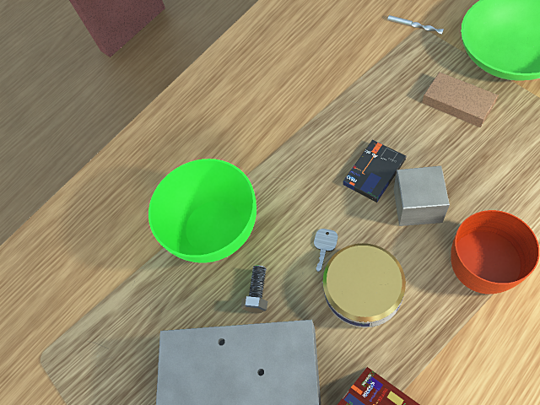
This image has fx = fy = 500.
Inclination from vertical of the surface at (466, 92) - 90 degrees
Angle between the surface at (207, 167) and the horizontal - 83 degrees
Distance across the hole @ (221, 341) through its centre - 0.7 centimetres
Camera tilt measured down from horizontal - 62 degrees
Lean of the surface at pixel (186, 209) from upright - 40 degrees
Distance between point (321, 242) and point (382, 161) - 12.6 centimetres
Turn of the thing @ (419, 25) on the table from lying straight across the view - 28 degrees
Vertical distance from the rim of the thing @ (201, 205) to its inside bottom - 5.7 centimetres
